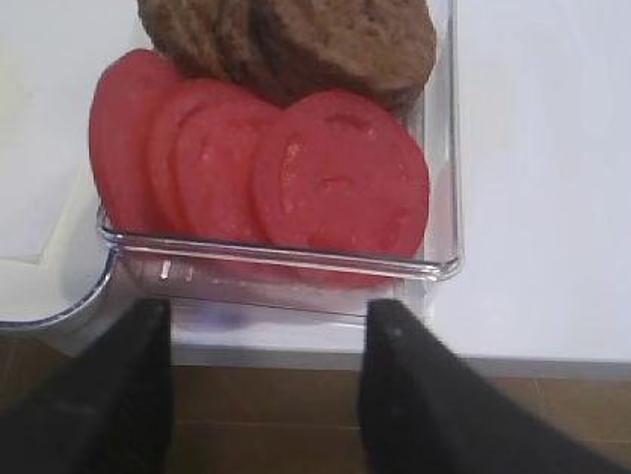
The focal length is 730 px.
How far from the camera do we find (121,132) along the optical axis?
26.9 cm

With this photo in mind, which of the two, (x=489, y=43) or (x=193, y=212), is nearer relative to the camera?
(x=193, y=212)

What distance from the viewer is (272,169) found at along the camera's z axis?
28.5cm

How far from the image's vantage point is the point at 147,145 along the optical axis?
10.89 inches

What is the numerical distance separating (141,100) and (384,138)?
0.335 ft

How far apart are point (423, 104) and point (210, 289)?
13.1 centimetres

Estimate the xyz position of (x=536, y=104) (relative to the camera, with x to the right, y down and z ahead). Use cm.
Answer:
(10.9, -6.6, 37.0)

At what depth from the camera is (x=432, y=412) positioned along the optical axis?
3.28 inches

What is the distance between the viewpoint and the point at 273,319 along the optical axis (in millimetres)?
298

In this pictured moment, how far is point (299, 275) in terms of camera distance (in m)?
0.275

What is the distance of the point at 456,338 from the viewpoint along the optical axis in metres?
0.297

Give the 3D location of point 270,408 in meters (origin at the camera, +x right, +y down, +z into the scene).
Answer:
(-0.070, 0.268, 1.166)

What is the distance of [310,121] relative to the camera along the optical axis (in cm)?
29.8

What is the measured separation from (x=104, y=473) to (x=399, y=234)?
23.6 centimetres

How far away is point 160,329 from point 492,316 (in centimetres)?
21.9

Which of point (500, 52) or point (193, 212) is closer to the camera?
point (193, 212)

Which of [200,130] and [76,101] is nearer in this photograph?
[200,130]

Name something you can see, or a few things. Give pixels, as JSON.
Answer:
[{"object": "clear bin", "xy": [444, 88]}]
